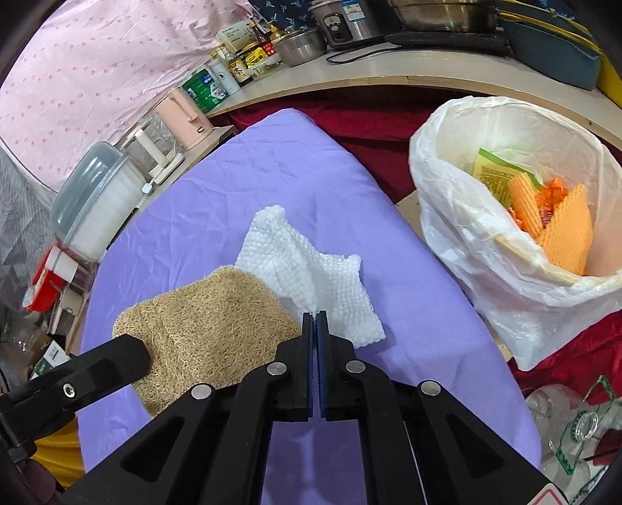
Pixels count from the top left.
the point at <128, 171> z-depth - 59.1 centimeters
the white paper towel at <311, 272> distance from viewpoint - 13.4 centimeters
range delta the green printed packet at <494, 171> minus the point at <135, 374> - 13.5 centimeters
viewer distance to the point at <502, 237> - 10.9 centimeters
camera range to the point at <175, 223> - 35.6 centimeters
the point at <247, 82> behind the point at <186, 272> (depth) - 56.5 centimeters
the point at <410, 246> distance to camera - 17.0 centimeters
